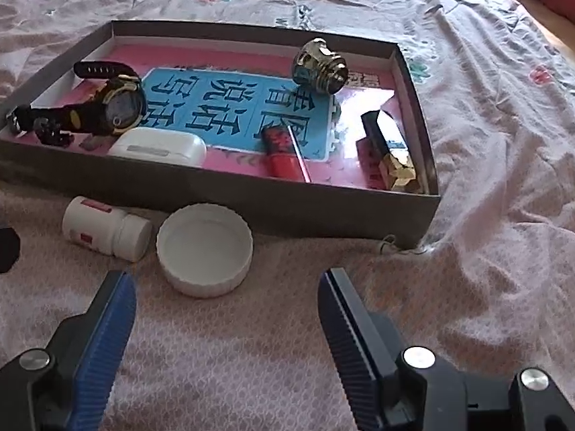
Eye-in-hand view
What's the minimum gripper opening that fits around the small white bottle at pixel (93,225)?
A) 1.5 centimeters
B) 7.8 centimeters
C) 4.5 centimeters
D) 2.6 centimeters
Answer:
D) 2.6 centimeters
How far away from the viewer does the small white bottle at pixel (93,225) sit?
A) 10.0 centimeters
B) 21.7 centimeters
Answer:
B) 21.7 centimeters
